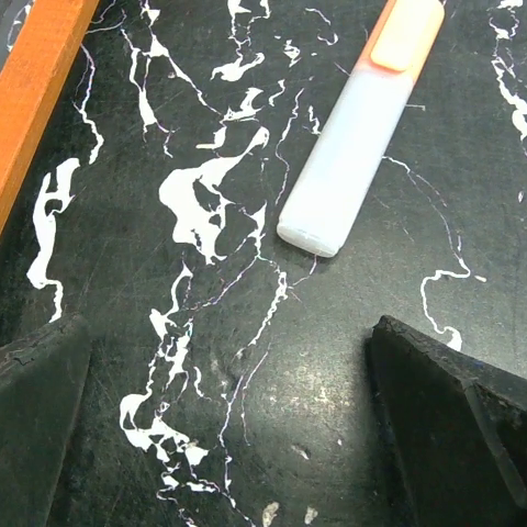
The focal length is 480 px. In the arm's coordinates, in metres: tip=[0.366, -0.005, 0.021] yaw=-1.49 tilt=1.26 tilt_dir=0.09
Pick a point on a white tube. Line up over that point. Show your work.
White tube: pixel (357, 143)
Where the gripper would land: (230, 330)
Gap right in the picture ≈ 0.044 m
Gap up in the picture ≈ 0.064 m
Picture right, in the arm's axes = (cos(yaw), sin(yaw)) = (cos(-1.49), sin(-1.49)) = (0.081, -0.997)
Picture up, in the arm's axes = (-sin(yaw), cos(yaw)) = (0.997, 0.081)
Move = gap right × picture right + gap up × picture up = 0.044 × (0.081, -0.997) + 0.064 × (0.997, 0.081) = (0.067, -0.039) m
Goal = tip + move = (0.366, -0.005) + (0.067, -0.039) = (0.433, -0.044) m
Distance to move = √(0.067² + (-0.039)²) = 0.078 m
Lined up already (within 0.02 m)? 0.078 ≥ 0.02, so no
